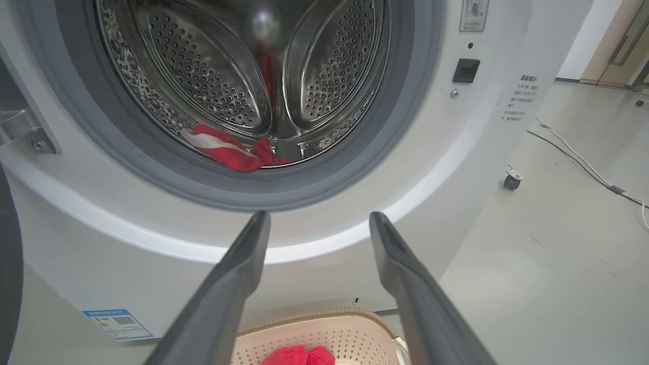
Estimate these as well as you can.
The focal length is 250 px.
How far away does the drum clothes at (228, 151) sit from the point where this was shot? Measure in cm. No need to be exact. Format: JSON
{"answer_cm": 30}
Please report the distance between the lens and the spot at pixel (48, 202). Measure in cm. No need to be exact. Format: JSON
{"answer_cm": 22}
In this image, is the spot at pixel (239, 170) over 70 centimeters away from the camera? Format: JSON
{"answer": false}
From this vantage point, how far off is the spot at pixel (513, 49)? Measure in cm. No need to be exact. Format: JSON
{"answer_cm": 20}
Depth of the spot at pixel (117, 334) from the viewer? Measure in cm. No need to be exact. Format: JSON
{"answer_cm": 37}
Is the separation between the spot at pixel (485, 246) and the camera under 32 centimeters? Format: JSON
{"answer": false}
